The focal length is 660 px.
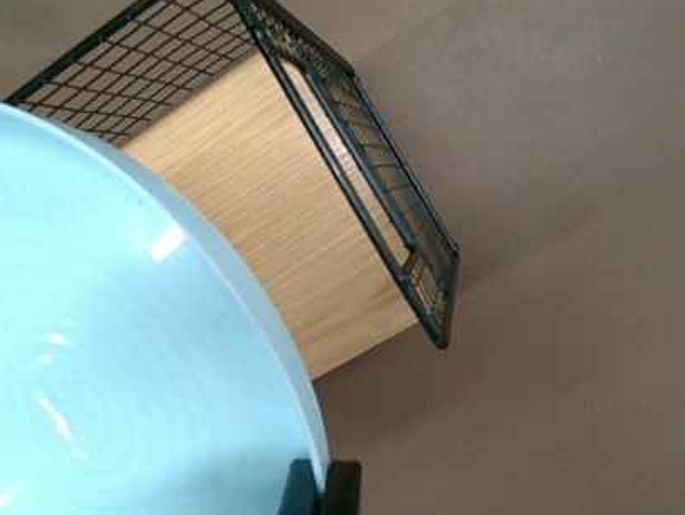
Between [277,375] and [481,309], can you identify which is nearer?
[277,375]

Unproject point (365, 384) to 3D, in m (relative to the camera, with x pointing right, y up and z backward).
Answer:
(0.018, -0.096, -0.494)

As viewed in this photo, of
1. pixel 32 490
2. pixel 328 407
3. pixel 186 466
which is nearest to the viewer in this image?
pixel 186 466

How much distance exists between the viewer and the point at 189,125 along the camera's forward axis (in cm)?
32.2

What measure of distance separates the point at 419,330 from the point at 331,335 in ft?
0.551

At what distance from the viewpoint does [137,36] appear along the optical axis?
496 mm

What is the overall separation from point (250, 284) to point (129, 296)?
0.036 m

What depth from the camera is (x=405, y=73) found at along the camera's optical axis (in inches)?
17.93

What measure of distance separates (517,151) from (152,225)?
34.4 centimetres

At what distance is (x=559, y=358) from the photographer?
464mm

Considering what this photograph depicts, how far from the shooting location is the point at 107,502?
0.193 meters

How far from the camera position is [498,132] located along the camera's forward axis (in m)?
0.449

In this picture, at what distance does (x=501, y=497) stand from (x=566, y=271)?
17.9 cm

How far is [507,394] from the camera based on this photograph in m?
0.475

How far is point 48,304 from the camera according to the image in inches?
7.01

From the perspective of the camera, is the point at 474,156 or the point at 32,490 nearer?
the point at 32,490

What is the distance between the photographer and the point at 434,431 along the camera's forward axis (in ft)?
1.606

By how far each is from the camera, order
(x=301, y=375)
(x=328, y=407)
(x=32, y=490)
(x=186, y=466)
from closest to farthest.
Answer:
(x=301, y=375) < (x=186, y=466) < (x=32, y=490) < (x=328, y=407)

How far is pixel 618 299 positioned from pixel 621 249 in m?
0.036

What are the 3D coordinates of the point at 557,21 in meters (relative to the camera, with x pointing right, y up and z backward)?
(0.144, 0.158, -0.431)

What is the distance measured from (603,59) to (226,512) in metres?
0.383

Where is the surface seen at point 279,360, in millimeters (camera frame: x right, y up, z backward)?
(-14, -23, -147)

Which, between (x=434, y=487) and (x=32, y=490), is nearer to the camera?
(x=32, y=490)
